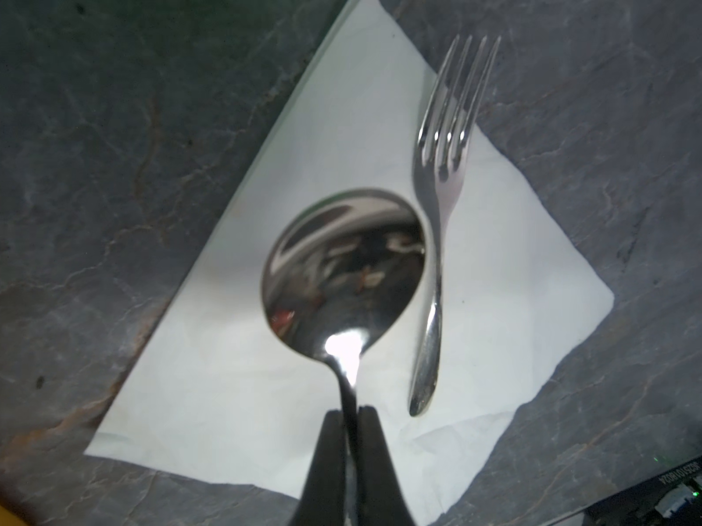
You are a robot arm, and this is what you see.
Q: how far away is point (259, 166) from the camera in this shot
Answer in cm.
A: around 10.2 cm
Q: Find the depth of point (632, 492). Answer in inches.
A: around 11.2 in
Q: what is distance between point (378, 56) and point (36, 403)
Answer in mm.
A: around 180 mm
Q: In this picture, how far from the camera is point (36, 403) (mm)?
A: around 116 mm
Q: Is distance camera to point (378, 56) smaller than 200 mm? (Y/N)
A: Y
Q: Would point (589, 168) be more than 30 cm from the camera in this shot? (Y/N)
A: N
